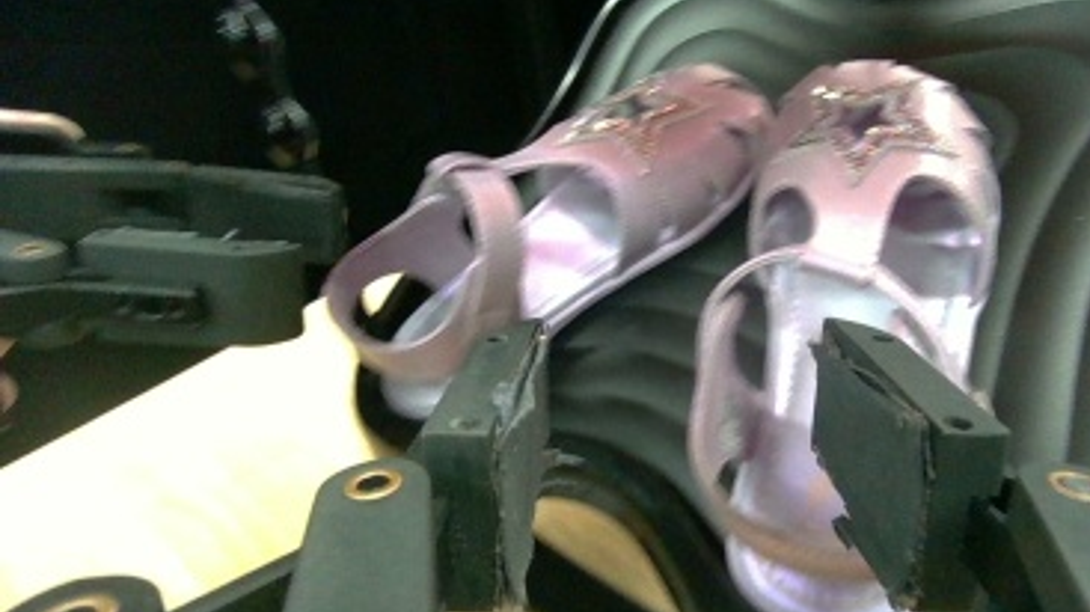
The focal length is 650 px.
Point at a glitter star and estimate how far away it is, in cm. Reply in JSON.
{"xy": [631, 117], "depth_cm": 22.2}
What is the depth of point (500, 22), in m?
1.326
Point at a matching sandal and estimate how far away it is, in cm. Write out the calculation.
Position in the image: (637, 173)
Edges: (351, 341), (744, 84)
Span in pixels = sqrt((744 - 351)**2 + (341 - 84)**2) = 470 px
Actual span ~ 16.2 cm
Distance = focal length * actual span / span in pixels = 650 * 16.2 / 470 = 22.4 cm
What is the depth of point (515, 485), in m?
0.080
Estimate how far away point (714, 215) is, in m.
0.230
